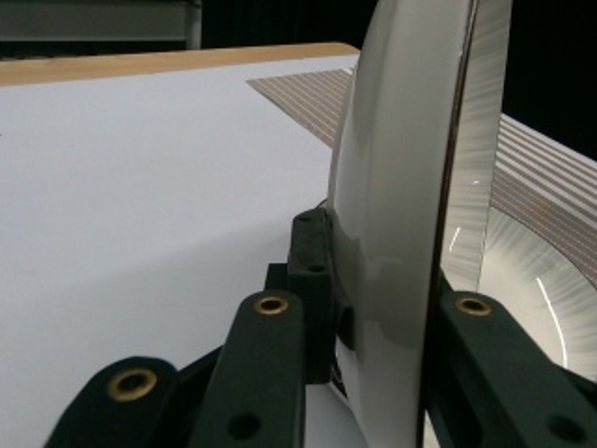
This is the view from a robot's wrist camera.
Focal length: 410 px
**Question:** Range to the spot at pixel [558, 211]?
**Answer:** 36.7 cm

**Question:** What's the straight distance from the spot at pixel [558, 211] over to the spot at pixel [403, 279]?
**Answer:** 37.2 cm

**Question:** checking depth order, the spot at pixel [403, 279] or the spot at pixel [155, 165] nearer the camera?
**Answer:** the spot at pixel [403, 279]

